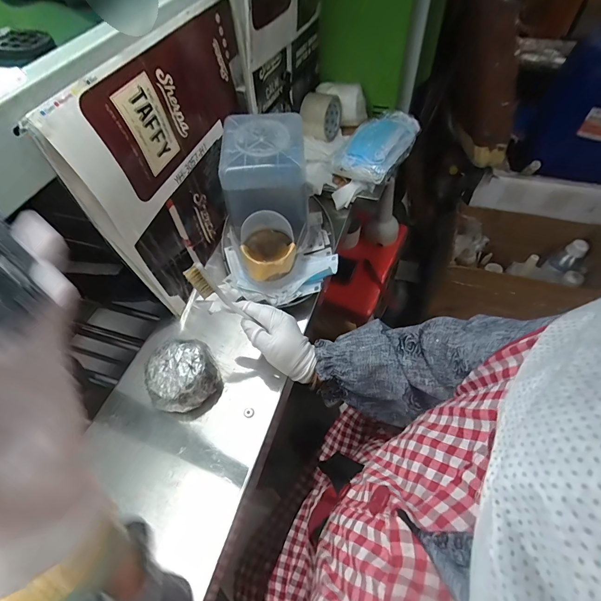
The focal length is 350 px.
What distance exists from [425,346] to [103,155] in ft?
1.454

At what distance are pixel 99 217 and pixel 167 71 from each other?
0.746 feet

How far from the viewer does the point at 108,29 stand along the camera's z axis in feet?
1.176

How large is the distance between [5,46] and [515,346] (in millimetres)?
633

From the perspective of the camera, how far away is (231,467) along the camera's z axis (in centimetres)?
77.4

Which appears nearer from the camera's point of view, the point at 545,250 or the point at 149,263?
the point at 149,263

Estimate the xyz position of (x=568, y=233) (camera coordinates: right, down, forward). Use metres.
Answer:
(0.862, -0.216, 1.115)

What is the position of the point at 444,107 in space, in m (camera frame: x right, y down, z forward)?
(0.430, -0.578, 1.039)

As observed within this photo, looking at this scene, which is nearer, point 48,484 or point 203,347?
point 48,484

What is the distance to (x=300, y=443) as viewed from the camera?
113.6 centimetres

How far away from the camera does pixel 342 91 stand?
795 mm

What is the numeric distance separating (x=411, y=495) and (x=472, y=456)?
2.29 inches

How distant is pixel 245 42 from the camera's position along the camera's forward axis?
0.565 meters

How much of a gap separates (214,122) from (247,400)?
1.914 feet

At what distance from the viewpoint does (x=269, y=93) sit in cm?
67.7

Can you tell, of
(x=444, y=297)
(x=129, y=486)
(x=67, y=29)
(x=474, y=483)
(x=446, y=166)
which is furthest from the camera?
(x=446, y=166)

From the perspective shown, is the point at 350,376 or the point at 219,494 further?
the point at 219,494

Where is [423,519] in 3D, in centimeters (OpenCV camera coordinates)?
(9.0, 16.0, 25.4)

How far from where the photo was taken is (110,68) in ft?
1.325

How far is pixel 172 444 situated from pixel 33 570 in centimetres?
68.9

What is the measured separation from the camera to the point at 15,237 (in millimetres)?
179

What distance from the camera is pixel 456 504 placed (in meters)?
0.253

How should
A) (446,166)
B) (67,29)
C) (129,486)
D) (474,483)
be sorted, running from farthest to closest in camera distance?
(446,166), (129,486), (67,29), (474,483)
